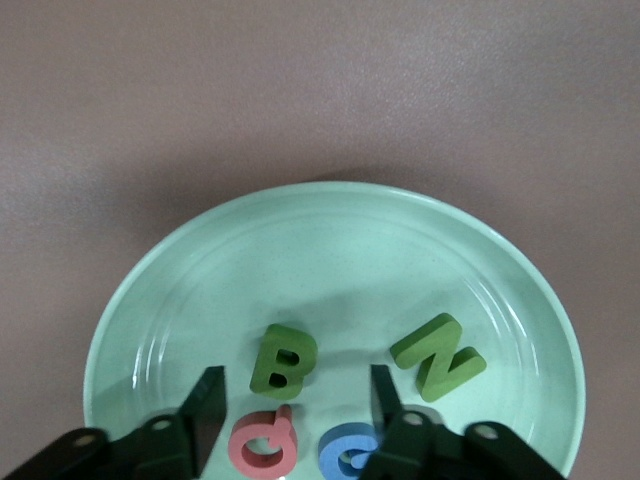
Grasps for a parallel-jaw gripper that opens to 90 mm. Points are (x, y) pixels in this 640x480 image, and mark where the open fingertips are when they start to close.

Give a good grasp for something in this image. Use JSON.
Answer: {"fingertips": [[232, 345], [333, 377]]}

